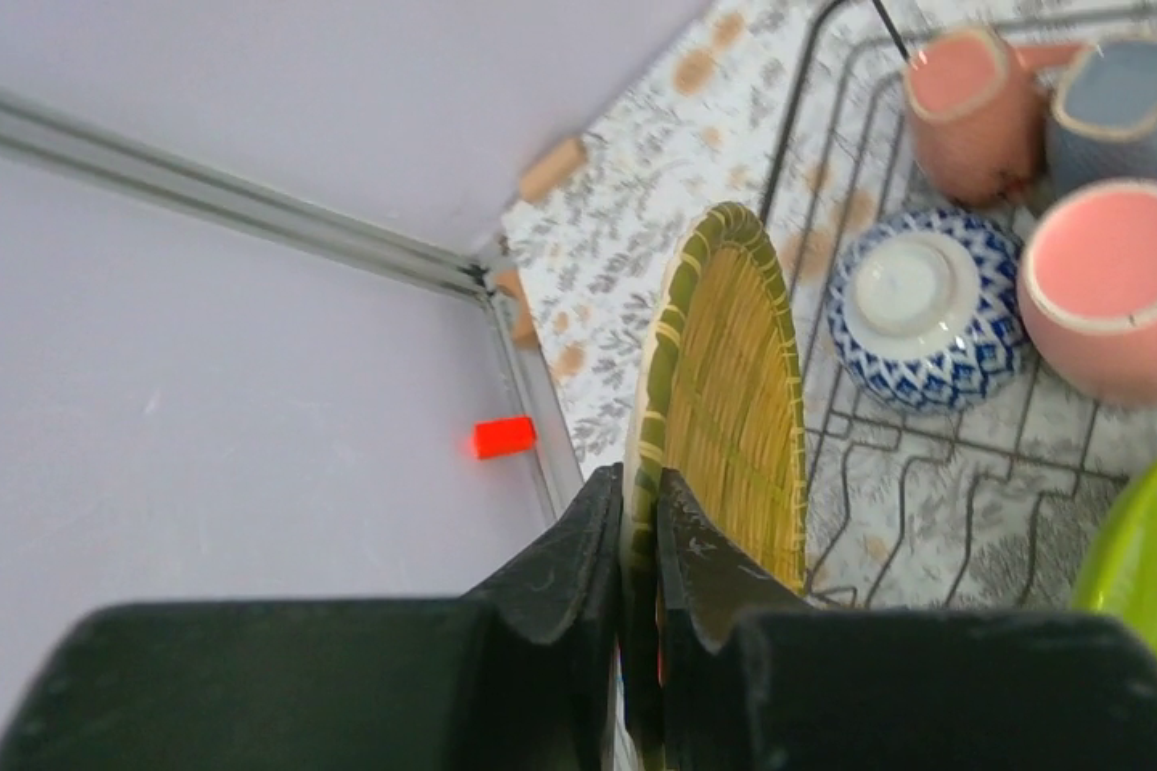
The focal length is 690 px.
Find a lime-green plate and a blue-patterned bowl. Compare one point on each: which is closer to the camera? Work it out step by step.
Lime-green plate: pixel (1156, 553), depth ≈ 24.8 cm
Blue-patterned bowl: pixel (924, 320), depth ≈ 33.9 cm
Comparison: 24.8 < 33.9
Answer: lime-green plate
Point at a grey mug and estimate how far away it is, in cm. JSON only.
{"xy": [1141, 121], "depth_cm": 26.4}
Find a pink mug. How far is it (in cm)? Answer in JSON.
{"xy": [1136, 281], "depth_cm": 24.4}
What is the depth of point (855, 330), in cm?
36.7
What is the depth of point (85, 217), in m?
0.463
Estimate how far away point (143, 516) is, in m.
0.397
